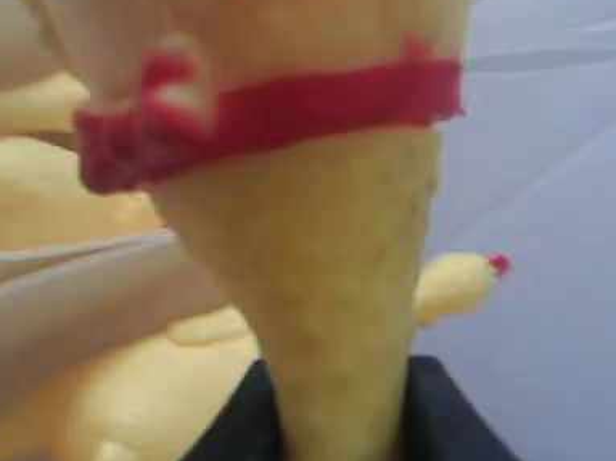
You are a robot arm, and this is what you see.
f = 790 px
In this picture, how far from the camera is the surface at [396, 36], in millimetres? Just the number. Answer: 82
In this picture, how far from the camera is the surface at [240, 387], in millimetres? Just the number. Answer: 106
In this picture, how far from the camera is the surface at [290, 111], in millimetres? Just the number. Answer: 82
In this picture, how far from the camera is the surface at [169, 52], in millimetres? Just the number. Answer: 82
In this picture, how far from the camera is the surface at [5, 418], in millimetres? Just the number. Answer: 374
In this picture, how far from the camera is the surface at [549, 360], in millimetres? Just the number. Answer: 584
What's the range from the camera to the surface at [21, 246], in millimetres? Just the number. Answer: 463
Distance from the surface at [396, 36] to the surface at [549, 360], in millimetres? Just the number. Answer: 543
